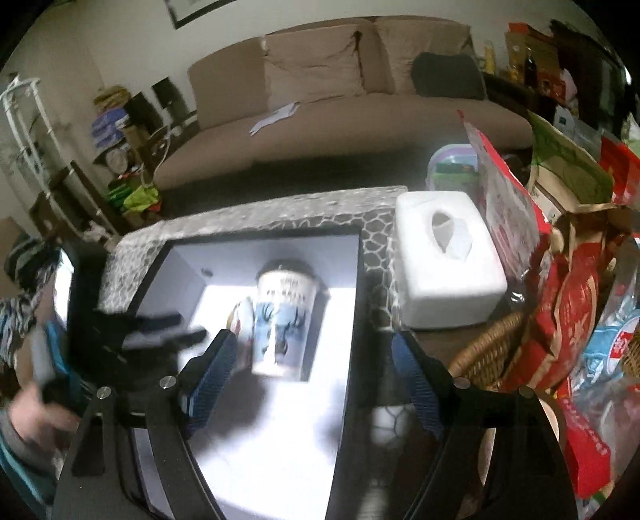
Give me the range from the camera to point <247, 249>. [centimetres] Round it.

31

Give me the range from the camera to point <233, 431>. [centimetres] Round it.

24

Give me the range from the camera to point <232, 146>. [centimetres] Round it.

94

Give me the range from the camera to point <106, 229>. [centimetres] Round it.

112

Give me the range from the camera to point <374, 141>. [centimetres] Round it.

81

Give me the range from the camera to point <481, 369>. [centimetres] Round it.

20

